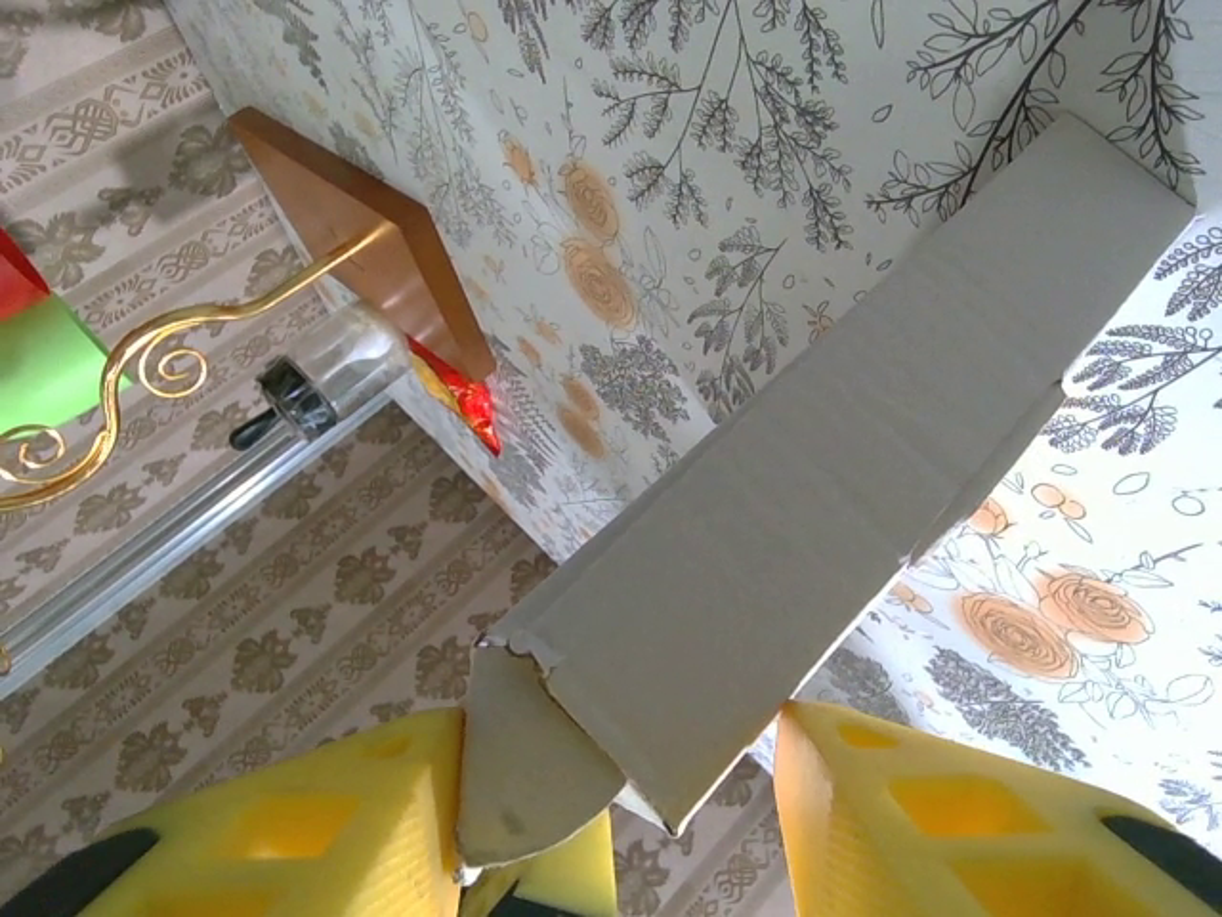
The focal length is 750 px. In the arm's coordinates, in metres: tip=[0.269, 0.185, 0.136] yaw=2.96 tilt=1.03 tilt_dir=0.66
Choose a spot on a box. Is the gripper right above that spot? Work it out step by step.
Box: pixel (841, 516)
Where the gripper would land: (1145, 217)
Gap right in the picture: about -0.001 m
Gap up in the picture: about 0.010 m (as if seen from straight overhead; perspective puts the point's pixel below the landing spot)
Picture right, in the arm's axes = (cos(yaw), sin(yaw)) = (cos(2.96), sin(2.96)) = (-0.984, 0.181)
Picture up, in the arm's axes = (-sin(yaw), cos(yaw)) = (-0.181, -0.984)
Move = gap right * picture right + gap up * picture up = -0.001 * (-0.984, 0.181) + 0.010 * (-0.181, -0.984) = (-0.001, -0.010) m
Target = tip + move = (0.269, 0.185) + (-0.001, -0.010) = (0.268, 0.175) m
Distance to move = sqrt((-0.001)^2 + (-0.010)^2) = 0.010 m
Lined up (within 0.02 m)? 0.010 < 0.02, so yes
